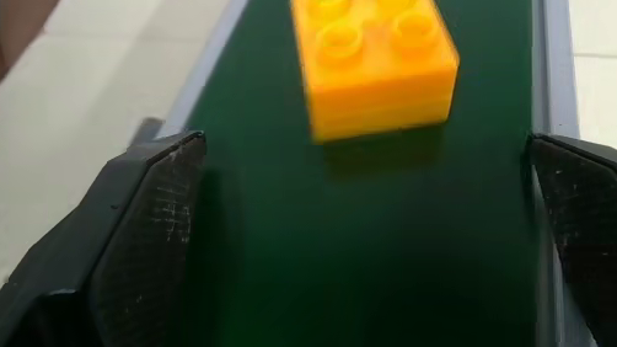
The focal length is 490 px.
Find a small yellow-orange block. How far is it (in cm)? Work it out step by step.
Location: (375, 53)
Endpoints: (300, 63), (450, 37)
Size in pixels = sqrt((450 - 300)^2 + (63 - 37)^2) = 152 px
Physical size ≈ 3.1 cm
Depth = focal length * physical size / size in pixels = 490 * 3.1 / 152 = 10.0 cm
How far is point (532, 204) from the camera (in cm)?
9.5
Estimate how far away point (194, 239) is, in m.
0.097
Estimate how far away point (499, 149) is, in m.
0.104
